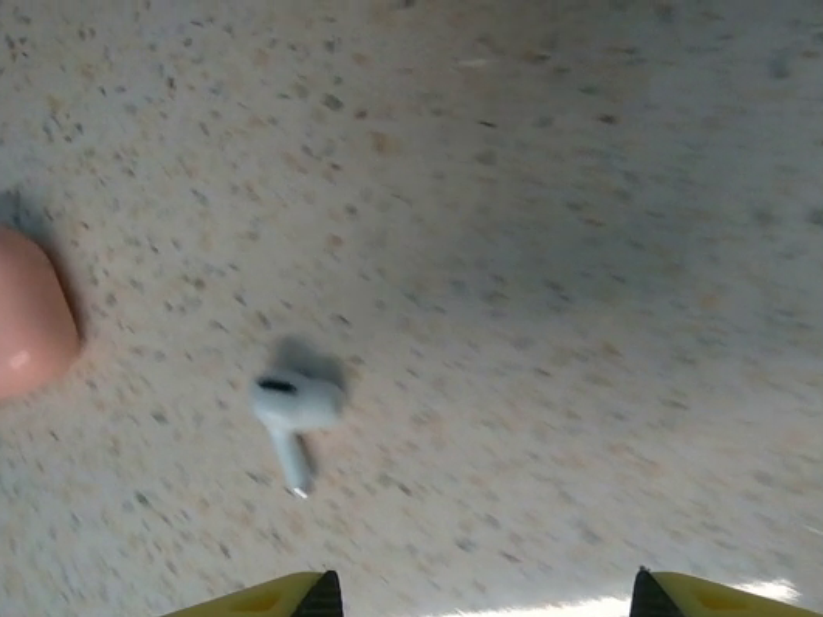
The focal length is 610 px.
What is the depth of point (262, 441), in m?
0.164
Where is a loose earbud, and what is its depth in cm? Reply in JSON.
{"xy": [289, 406], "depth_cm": 14.6}
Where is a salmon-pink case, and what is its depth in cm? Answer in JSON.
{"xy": [10, 318], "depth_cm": 15.4}
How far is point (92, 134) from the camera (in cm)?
16.0
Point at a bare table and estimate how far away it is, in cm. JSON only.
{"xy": [676, 233], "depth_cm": 13.2}
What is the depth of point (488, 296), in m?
0.144
